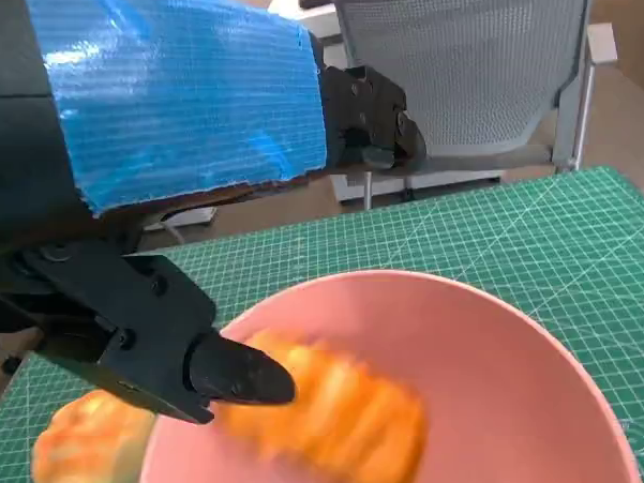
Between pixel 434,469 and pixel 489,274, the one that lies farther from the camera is pixel 489,274.
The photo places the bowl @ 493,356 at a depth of 21.7 centimetres.
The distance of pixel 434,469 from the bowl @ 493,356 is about 7.6 centimetres.
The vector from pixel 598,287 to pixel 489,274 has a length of 7.8 centimetres.
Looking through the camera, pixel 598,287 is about 31.6 centimetres away.
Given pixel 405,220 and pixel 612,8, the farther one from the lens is pixel 612,8.
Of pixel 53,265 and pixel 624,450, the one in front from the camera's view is pixel 53,265.
